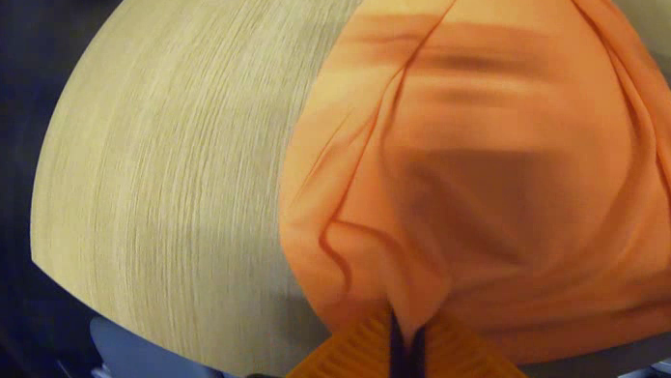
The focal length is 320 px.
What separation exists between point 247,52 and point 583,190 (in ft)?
0.748

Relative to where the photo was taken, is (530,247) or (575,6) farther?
(575,6)

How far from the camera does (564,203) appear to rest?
0.119 m

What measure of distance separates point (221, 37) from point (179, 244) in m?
0.169

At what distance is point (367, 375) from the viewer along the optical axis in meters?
0.083

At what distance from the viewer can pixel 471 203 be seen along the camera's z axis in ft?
0.425

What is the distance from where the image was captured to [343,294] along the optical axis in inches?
5.28

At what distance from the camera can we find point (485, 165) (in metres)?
0.133

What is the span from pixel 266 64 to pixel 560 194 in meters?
0.193

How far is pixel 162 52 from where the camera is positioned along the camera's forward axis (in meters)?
0.225

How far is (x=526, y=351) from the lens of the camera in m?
0.110

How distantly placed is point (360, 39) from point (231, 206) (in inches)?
5.26

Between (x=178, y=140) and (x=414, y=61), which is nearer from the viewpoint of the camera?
(x=414, y=61)

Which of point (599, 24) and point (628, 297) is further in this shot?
point (599, 24)

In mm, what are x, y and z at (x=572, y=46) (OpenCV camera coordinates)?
(148, -108, 137)

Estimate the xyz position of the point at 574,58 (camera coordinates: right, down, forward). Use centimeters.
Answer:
(14.6, -9.6, 13.5)

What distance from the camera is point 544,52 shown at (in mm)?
139

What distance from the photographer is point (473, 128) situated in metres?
0.138

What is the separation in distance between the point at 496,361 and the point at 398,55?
174 millimetres

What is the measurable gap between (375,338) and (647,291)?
0.502 feet

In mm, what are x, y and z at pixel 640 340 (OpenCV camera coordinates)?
(165, 108, 89)
